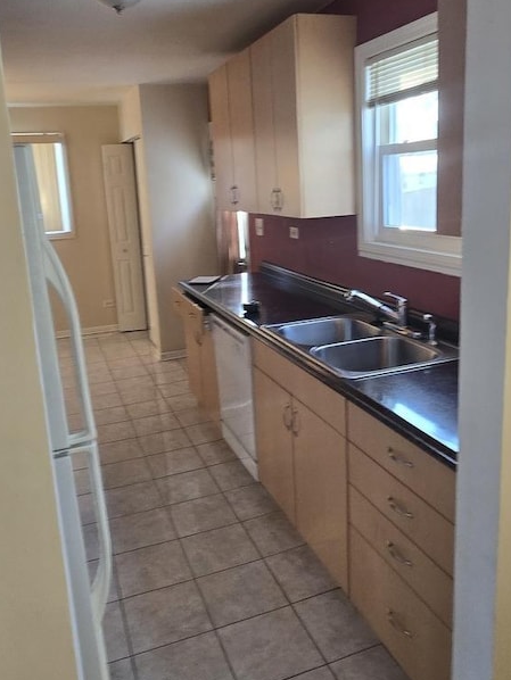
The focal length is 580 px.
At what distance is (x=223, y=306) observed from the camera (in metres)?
3.24

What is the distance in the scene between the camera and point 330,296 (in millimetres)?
3203

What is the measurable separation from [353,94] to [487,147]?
6.31 feet

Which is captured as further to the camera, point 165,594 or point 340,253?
point 340,253

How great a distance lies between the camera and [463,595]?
1.28m

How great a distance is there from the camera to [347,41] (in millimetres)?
2676

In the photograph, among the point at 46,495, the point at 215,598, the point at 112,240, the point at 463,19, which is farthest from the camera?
the point at 112,240

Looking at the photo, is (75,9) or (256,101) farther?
(256,101)

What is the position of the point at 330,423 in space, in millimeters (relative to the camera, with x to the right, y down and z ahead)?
(267, 295, 2096)

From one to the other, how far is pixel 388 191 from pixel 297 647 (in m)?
1.95

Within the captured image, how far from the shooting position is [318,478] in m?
2.28

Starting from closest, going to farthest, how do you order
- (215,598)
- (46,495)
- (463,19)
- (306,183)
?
(46,495) < (463,19) < (215,598) < (306,183)

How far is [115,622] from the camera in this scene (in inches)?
88.0

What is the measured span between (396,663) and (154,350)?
13.2 feet

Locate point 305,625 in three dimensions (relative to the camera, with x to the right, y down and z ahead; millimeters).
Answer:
(180, 1034, 2177)

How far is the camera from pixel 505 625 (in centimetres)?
121

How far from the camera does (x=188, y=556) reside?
2596 millimetres

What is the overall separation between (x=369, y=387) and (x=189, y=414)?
2.39 meters

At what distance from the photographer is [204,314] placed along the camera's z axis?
3.49 m

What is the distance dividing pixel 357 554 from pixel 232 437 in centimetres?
141

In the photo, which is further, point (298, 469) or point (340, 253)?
point (340, 253)

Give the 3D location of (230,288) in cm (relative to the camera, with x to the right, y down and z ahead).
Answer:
(-17, -35, 380)

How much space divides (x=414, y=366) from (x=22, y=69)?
3.45m
